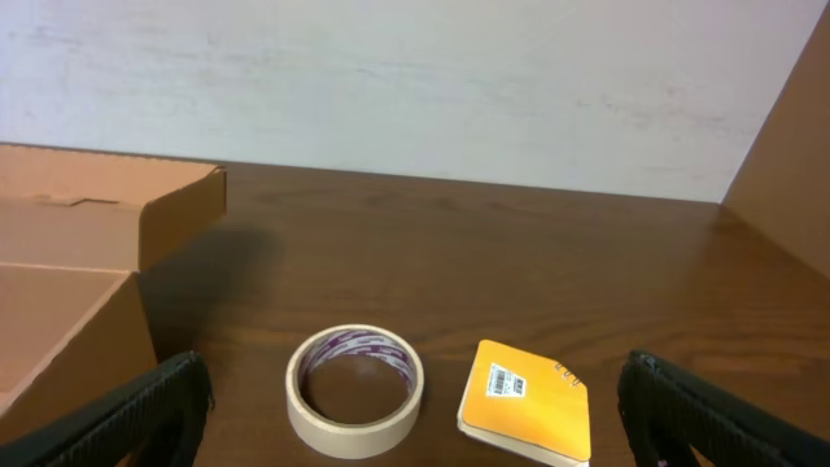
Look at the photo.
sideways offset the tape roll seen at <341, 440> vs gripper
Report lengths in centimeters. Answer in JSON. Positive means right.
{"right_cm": -4}

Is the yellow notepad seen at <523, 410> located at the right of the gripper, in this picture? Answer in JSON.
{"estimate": true}

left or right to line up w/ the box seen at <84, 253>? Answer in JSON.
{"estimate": "left"}

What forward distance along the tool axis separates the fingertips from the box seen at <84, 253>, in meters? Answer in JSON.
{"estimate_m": 0.13}

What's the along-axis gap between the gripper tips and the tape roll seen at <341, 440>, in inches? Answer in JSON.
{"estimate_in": 4}

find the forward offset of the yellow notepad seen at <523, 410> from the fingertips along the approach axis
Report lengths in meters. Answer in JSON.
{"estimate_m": 0.13}

